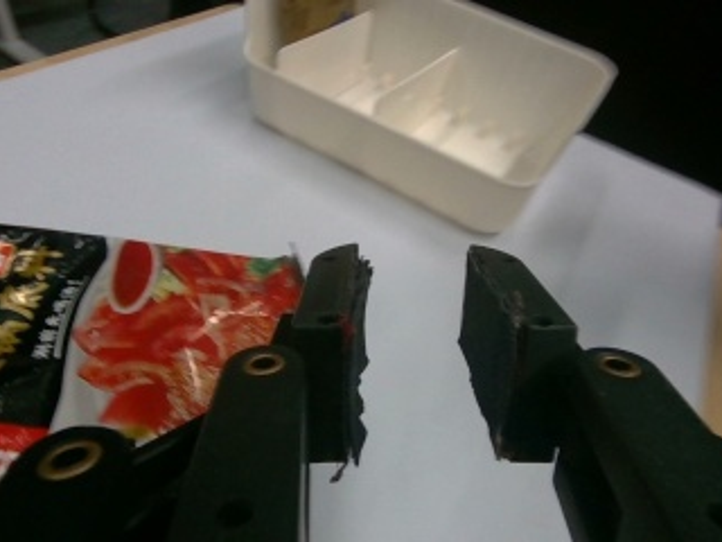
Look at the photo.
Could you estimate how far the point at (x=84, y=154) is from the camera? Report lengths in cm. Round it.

The point at (x=84, y=154) has a depth from the camera of 32 cm.

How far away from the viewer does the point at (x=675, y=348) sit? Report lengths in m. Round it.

Relative to the camera, the point at (x=675, y=348) sits at a depth of 0.30 m.

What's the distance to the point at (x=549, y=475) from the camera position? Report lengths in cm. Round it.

The range from the camera to the point at (x=549, y=475) is 23 cm.

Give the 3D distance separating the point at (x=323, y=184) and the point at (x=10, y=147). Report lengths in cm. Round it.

Taking depth into account, the point at (x=323, y=184) and the point at (x=10, y=147) are 20 cm apart.

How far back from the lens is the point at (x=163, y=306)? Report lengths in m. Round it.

The estimated depth of the point at (x=163, y=306) from the camera is 0.21 m.

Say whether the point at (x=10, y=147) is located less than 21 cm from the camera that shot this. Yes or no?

No

